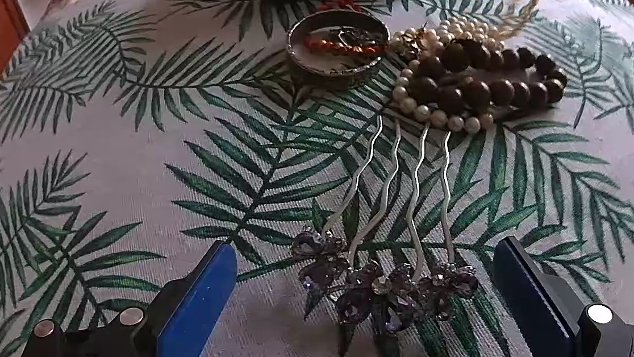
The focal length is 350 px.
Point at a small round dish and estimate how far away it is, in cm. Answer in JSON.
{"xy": [326, 69], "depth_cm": 18.3}
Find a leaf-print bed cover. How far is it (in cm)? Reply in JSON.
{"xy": [150, 128], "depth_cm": 15.4}
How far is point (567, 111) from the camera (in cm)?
18.0
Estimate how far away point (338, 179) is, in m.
0.143
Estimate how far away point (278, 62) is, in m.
0.189
